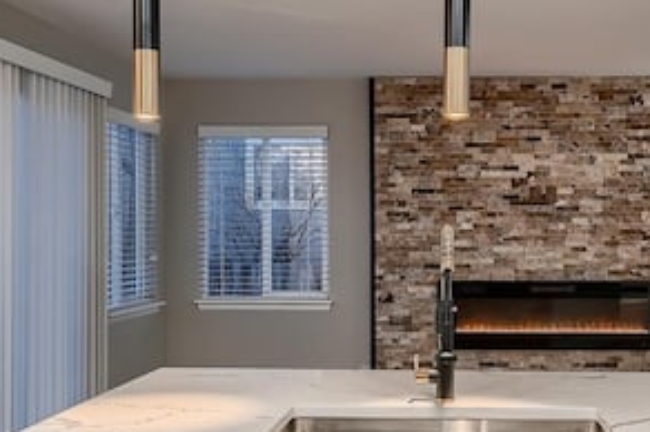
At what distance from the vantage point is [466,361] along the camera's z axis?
20.5 feet

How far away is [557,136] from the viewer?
20.3ft

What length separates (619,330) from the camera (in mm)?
6128

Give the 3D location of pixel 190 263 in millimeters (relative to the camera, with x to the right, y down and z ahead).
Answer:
(-920, 336, 6658)

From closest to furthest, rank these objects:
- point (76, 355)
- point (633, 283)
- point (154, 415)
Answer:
point (154, 415), point (76, 355), point (633, 283)

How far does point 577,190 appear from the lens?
6182mm

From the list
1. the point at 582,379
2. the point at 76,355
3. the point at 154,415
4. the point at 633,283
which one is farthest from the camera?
the point at 633,283

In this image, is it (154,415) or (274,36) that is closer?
(154,415)

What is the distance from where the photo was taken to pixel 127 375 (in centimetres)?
607

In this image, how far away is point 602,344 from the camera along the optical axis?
6120mm

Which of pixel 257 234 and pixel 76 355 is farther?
pixel 257 234

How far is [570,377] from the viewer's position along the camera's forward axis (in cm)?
286

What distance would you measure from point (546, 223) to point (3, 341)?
11.5 ft

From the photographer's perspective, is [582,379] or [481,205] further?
[481,205]

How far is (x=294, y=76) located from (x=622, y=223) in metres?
2.44

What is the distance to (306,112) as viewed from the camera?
21.4 feet

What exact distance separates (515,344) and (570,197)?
3.51 feet

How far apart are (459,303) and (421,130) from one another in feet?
3.97

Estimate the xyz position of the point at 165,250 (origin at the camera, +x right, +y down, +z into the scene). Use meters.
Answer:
(-1.08, 0.24, 6.66)

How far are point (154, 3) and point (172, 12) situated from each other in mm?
2383

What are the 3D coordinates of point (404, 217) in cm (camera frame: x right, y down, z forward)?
(54, 1, 631)

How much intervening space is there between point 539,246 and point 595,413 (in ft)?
13.2

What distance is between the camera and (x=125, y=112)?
597 cm
